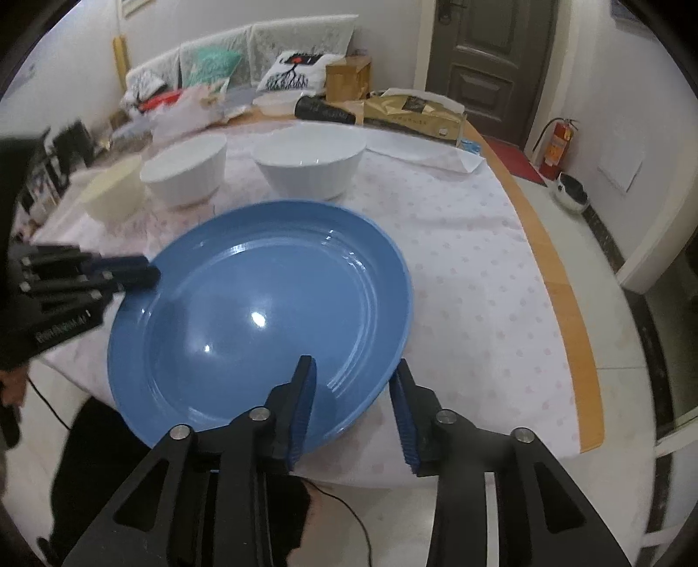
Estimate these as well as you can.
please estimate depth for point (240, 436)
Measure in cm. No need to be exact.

7 centimeters

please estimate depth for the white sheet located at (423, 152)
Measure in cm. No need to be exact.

32 centimeters

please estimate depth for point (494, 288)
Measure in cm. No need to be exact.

21 centimeters

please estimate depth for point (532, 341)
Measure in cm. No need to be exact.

18 centimeters

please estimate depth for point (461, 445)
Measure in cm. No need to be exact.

6 centimeters

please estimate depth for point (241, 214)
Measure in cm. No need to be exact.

20 centimeters

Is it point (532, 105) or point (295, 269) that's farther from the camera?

point (532, 105)

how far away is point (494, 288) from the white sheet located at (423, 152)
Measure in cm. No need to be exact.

23 centimeters

